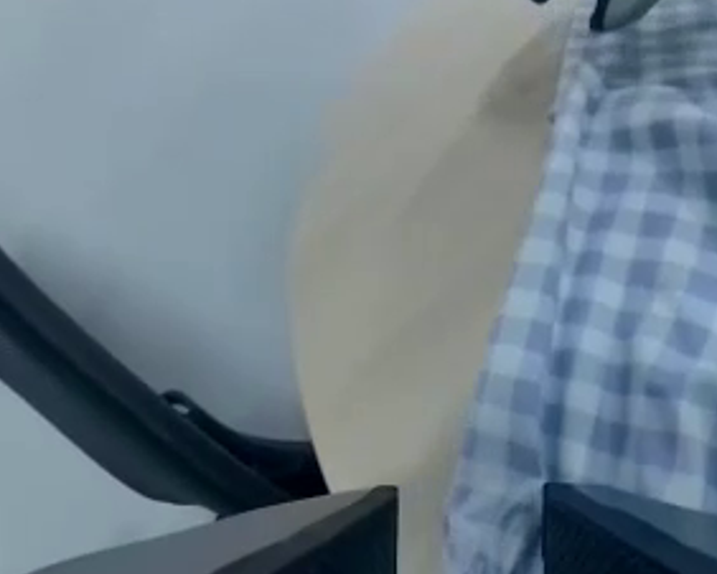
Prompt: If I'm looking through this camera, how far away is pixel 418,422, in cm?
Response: Depth: 14.9 cm.

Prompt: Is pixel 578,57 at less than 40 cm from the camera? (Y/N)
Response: Y

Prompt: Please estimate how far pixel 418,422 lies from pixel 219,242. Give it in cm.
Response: It's about 59.0 cm.

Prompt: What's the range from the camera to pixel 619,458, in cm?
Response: 9.1 cm from the camera.

